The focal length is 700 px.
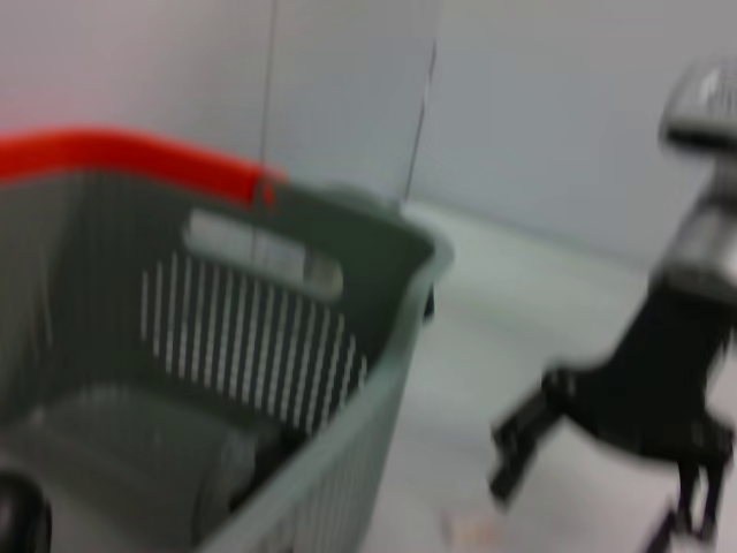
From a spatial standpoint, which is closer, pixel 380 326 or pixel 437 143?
pixel 380 326

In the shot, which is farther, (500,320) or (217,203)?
(500,320)

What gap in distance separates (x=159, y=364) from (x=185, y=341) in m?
0.031

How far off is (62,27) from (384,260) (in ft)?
0.790

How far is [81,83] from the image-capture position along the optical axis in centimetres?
44.9

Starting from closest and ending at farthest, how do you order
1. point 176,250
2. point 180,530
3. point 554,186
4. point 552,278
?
point 180,530 < point 176,250 < point 552,278 < point 554,186

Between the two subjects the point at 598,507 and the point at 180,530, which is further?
the point at 598,507

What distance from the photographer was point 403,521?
0.418m

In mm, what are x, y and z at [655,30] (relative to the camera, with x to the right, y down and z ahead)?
(324, -276, 780)

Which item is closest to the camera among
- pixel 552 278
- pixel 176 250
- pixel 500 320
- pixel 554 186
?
pixel 176 250

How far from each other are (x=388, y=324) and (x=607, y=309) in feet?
1.248

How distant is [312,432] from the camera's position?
444 mm

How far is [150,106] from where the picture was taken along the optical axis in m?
0.508

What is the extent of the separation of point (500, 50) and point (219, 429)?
612 mm

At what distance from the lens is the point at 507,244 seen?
2.622ft

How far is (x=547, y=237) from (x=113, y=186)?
54.5cm

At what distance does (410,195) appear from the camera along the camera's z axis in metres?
0.900

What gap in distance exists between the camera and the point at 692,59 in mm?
774

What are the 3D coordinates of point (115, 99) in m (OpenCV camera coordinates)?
(-0.166, -0.123, 0.479)

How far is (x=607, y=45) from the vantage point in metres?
0.807

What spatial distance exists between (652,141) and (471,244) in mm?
250

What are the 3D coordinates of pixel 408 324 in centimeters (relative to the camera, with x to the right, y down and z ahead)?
(2.0, 1.8, 29.9)

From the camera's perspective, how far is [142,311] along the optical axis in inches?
18.49
